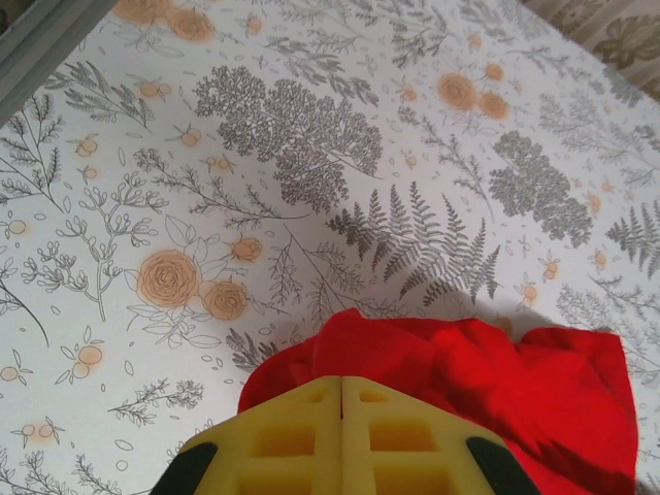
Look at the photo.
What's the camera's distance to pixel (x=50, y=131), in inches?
approx. 10.7 inches

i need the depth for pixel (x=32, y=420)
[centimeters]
approx. 23.4 centimeters

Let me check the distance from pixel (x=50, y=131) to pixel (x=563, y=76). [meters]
approx. 0.480 meters

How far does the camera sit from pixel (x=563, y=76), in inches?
approx. 16.9 inches

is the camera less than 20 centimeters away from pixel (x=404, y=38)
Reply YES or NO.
NO

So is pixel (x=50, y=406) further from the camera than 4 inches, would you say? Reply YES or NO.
YES

